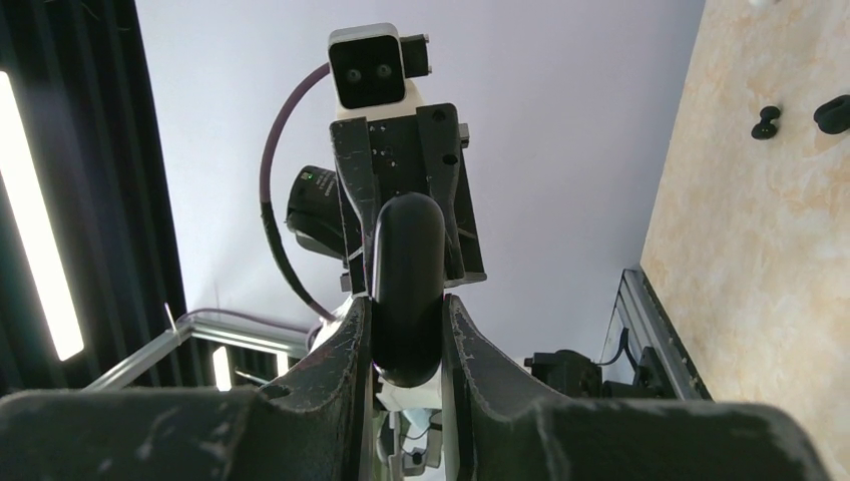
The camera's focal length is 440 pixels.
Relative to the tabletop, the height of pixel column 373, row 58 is 290 mm.
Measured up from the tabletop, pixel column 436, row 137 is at 245 mm.
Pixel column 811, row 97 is 0 mm above the tabletop.
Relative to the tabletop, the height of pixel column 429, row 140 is 248 mm.
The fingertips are 229 mm off the tabletop.
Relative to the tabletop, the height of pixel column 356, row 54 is 299 mm.
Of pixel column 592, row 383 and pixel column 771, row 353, pixel column 592, row 383 is higher.
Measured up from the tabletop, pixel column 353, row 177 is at 281 mm.
